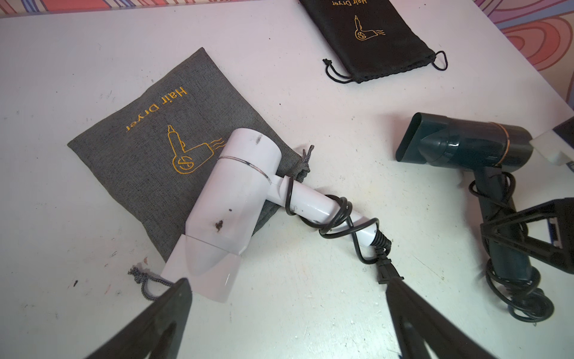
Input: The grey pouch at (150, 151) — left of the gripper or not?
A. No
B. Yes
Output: B. Yes
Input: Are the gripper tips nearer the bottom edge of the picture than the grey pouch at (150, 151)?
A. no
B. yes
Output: B. yes
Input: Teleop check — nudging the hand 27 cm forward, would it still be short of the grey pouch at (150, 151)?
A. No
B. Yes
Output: A. No
